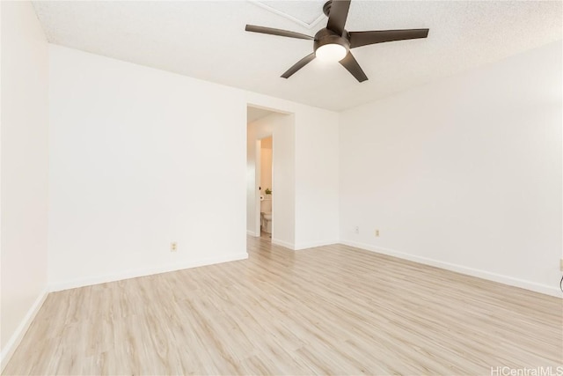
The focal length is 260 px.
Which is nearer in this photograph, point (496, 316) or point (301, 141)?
point (496, 316)

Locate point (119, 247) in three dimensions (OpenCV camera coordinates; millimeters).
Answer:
(-1820, 671, 2889)

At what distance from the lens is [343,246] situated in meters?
4.57

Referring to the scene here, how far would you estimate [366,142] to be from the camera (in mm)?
4406

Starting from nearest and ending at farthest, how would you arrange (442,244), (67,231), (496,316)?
(496,316) → (67,231) → (442,244)

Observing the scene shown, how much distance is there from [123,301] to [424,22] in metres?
3.61

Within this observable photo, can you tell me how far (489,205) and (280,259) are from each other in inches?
105

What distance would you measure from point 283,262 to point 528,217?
9.15 ft

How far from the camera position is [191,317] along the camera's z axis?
2043mm

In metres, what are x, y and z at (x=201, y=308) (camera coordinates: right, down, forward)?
(-0.68, 1.03, 2.19)

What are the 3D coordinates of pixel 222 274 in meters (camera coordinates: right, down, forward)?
(-0.71, 1.03, 3.07)

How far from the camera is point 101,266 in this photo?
2789mm

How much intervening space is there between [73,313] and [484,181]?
4.29 metres

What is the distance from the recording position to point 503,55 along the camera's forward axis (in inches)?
109

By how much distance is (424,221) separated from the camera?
3574mm

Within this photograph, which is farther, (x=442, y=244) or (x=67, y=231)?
(x=442, y=244)

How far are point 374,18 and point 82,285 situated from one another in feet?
12.4

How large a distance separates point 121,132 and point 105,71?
2.20 feet

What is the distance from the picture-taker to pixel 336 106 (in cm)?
455

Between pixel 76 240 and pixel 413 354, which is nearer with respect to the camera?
pixel 413 354

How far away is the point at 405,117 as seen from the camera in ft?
12.5

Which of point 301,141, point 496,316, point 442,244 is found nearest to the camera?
point 496,316

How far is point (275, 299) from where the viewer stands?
2.37 m
